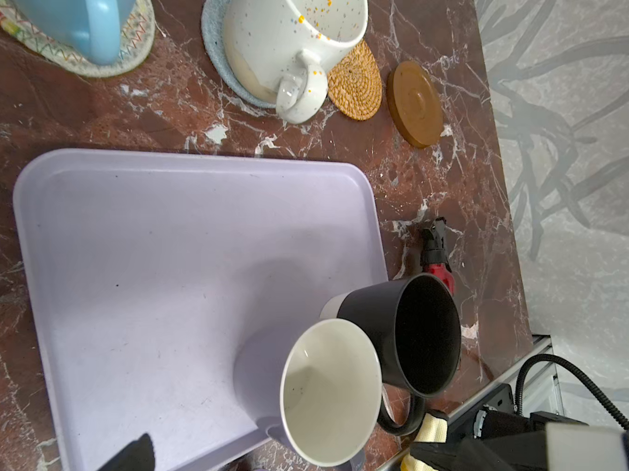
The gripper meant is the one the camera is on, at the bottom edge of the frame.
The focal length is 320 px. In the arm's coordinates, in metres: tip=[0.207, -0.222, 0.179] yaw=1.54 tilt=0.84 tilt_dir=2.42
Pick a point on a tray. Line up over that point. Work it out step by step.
Tray: pixel (179, 251)
Going straight down, the gripper lands at: (167, 383)
Offset right in the picture: about 0.004 m
Offset up in the picture: about 0.092 m
Picture right, in the arm's axes = (cos(yaw), sin(yaw)) = (cos(1.54), sin(1.54)) = (0.031, 1.000)
Picture up, in the arm's axes = (-sin(yaw), cos(yaw)) = (-1.000, 0.031)
Move = offset right * picture right + offset up * picture up = 0.004 * (0.031, 1.000) + 0.092 * (-1.000, 0.031) = (-0.092, 0.007) m
Goal = tip + move = (0.207, -0.222) + (-0.092, 0.007) = (0.115, -0.215) m
Distance to move = sqrt((-0.092)^2 + 0.007^2) = 0.092 m
Lined up before the move (within 0.02 m)? 0.092 >= 0.02, so no
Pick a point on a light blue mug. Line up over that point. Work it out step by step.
Light blue mug: pixel (73, 20)
Going straight down, the gripper lands at: (167, 383)
Offset right in the picture: about -0.071 m
Offset up in the picture: about 0.204 m
Picture right, in the arm's axes = (cos(yaw), sin(yaw)) = (cos(1.54), sin(1.54)) = (0.031, 1.000)
Picture up, in the arm's axes = (-sin(yaw), cos(yaw)) = (-1.000, 0.031)
Move = offset right * picture right + offset up * picture up = -0.071 * (0.031, 1.000) + 0.204 * (-1.000, 0.031) = (-0.206, -0.065) m
Goal = tip + move = (0.207, -0.222) + (-0.206, -0.065) = (0.001, -0.287) m
Distance to move = sqrt((-0.206)^2 + (-0.065)^2) = 0.216 m
Lined up before the move (within 0.02 m)? 0.216 >= 0.02, so no
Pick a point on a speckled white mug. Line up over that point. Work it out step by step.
Speckled white mug: pixel (288, 39)
Going straight down, the gripper lands at: (167, 383)
Offset right in the picture: about 0.049 m
Offset up in the picture: about 0.223 m
Picture right, in the arm's axes = (cos(yaw), sin(yaw)) = (cos(1.54), sin(1.54)) = (0.031, 1.000)
Picture up, in the arm's axes = (-sin(yaw), cos(yaw)) = (-1.000, 0.031)
Move = offset right * picture right + offset up * picture up = 0.049 * (0.031, 1.000) + 0.223 * (-1.000, 0.031) = (-0.221, 0.056) m
Goal = tip + move = (0.207, -0.222) + (-0.221, 0.056) = (-0.014, -0.166) m
Distance to move = sqrt((-0.221)^2 + 0.056^2) = 0.228 m
Lined up before the move (within 0.02 m)? 0.228 >= 0.02, so no
